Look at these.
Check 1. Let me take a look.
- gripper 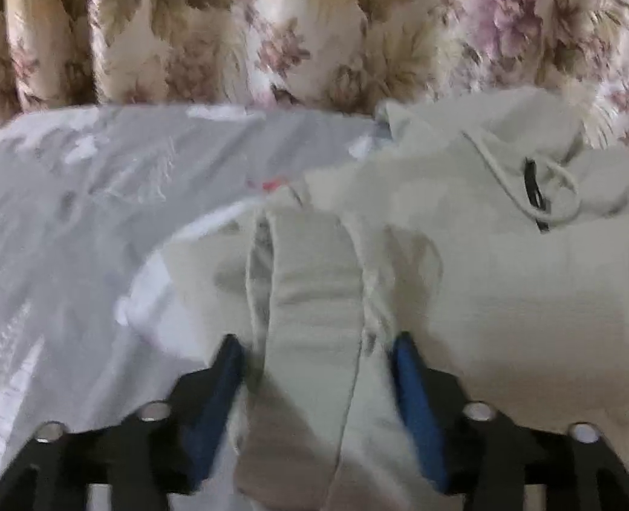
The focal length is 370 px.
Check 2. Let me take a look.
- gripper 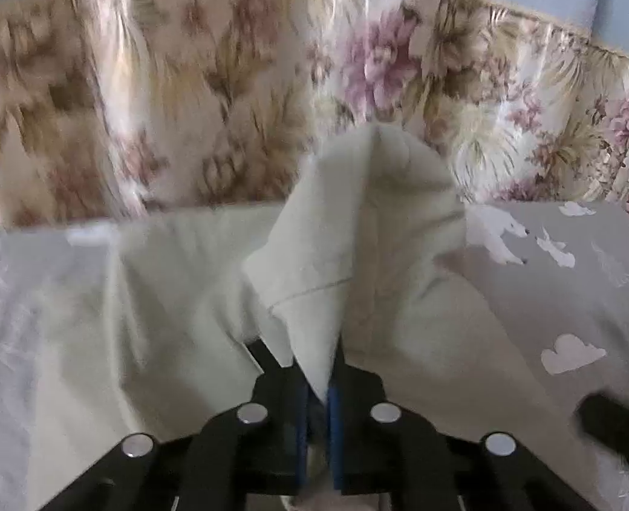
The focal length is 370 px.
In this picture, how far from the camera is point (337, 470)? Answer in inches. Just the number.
2.6
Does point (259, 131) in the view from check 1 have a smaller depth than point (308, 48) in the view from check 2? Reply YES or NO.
YES
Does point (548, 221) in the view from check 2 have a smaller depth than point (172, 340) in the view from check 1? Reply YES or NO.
NO
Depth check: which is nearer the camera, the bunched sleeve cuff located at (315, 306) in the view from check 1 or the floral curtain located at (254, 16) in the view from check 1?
bunched sleeve cuff
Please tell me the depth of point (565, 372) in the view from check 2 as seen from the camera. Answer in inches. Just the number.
9.5
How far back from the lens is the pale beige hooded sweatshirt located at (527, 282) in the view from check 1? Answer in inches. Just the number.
5.6
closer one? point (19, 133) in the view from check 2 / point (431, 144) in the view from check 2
point (19, 133) in the view from check 2
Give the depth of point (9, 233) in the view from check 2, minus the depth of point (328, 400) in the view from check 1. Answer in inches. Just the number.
8.2
